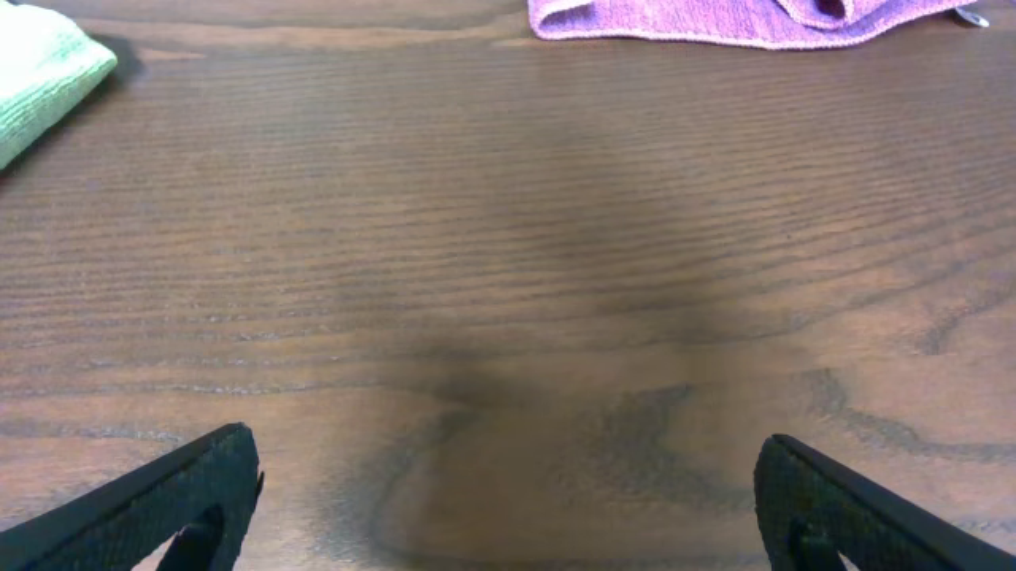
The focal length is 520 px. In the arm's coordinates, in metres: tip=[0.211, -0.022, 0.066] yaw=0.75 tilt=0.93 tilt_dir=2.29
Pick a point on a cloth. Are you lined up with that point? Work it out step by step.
Cloth: pixel (773, 24)
Where the gripper would land if lowered straight down: (492, 510)
Offset right in the image ≈ 0.145 m
Offset up in the image ≈ 0.237 m
Image right, in the arm's axes = (cos(yaw), sin(yaw)) = (cos(0.75), sin(0.75)) = (0.732, 0.682)
Image up, in the arm's axes = (-sin(yaw), cos(yaw)) = (-0.682, 0.732)
Move = offset right * image right + offset up * image up = 0.145 * (0.732, 0.682) + 0.237 * (-0.682, 0.732) = (-0.055, 0.272) m
Goal = tip + move = (0.211, -0.022) + (-0.055, 0.272) = (0.156, 0.250) m
Distance to move = sqrt((-0.055)^2 + 0.272^2) = 0.278 m
Lined up (within 0.02 m)? 0.278 >= 0.02, so no
